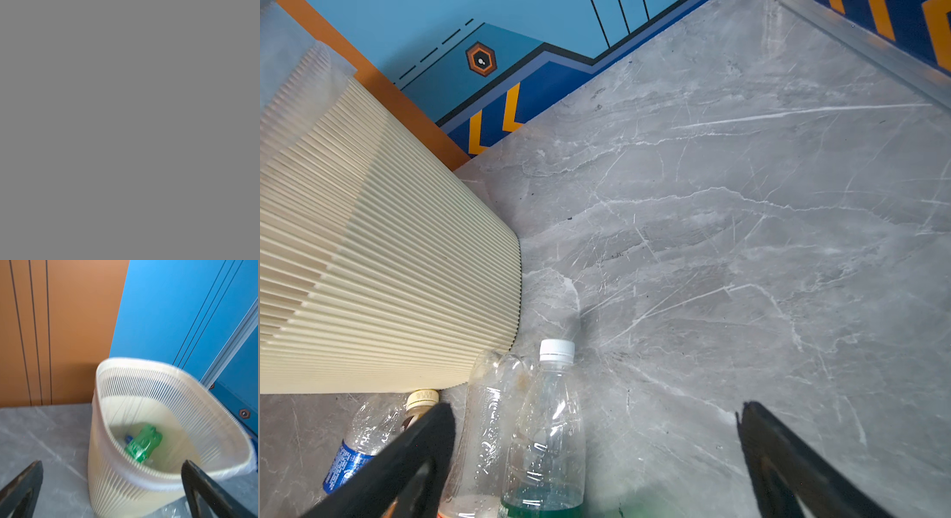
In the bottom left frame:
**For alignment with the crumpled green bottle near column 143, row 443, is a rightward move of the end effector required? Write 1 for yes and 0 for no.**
1

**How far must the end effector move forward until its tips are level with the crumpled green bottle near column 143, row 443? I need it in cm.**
23 cm from the fingertips.

